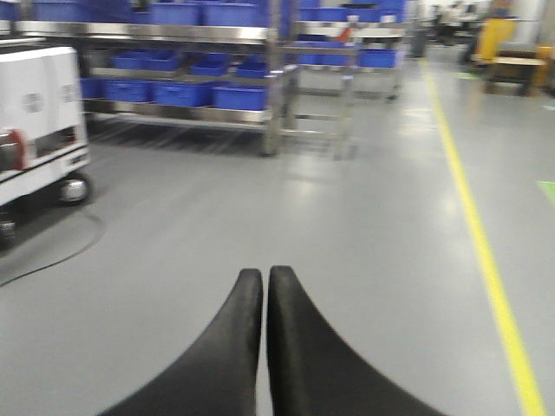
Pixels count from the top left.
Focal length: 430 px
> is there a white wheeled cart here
Yes.
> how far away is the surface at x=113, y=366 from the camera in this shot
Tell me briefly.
About 133 centimeters.
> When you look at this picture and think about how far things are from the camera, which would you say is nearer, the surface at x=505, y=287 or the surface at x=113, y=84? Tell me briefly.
The surface at x=505, y=287, I think.
